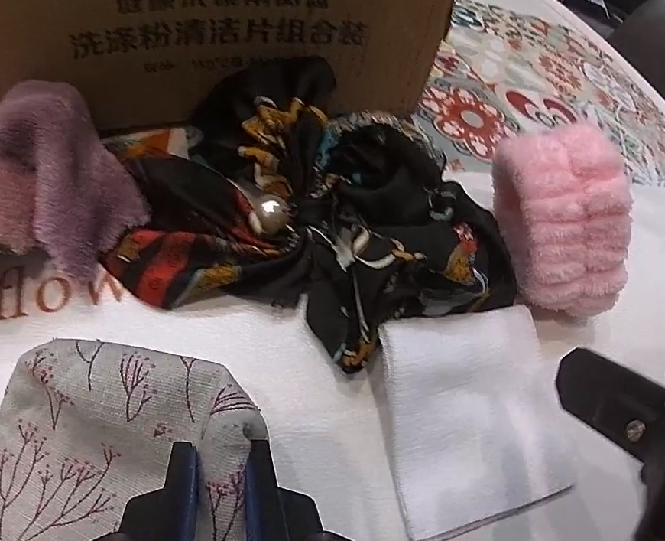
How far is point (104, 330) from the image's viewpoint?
158mm

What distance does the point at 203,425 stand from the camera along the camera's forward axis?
11.7cm

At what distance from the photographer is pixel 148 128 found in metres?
0.222

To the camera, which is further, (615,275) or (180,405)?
(615,275)

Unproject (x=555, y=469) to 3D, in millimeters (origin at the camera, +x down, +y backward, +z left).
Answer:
(75, -165, -96)

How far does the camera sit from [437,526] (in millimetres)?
142

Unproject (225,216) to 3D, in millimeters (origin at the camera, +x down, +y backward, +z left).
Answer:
(-20, -173, 40)

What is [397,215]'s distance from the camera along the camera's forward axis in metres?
0.179

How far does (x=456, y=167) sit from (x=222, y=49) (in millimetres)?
139

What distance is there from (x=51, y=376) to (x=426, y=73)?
0.233 metres

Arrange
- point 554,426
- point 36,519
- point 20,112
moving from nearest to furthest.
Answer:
point 36,519, point 20,112, point 554,426

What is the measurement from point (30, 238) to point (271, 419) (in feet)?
0.365

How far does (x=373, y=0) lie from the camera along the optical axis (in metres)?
0.197

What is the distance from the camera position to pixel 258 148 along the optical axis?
19.3 centimetres

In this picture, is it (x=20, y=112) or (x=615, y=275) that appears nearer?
(x=20, y=112)

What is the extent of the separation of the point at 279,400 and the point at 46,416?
0.259ft

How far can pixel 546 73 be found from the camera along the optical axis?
394 millimetres
